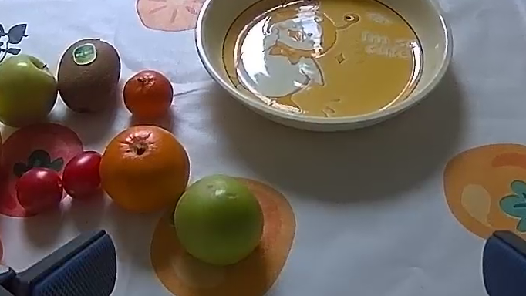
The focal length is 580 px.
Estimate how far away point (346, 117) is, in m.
0.380
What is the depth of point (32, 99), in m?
0.393
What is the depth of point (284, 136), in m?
0.414
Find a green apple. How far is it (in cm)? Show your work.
Pixel: (217, 219)
Edge pixels: (198, 179), (239, 261)
Span in the image = sqrt((239 - 198)^2 + (261 - 179)^2) = 92 px
True span ≈ 5.5 cm
Distance from the camera = focal length * true span / span in the image = 580 * 5.5 / 92 = 34.7 cm
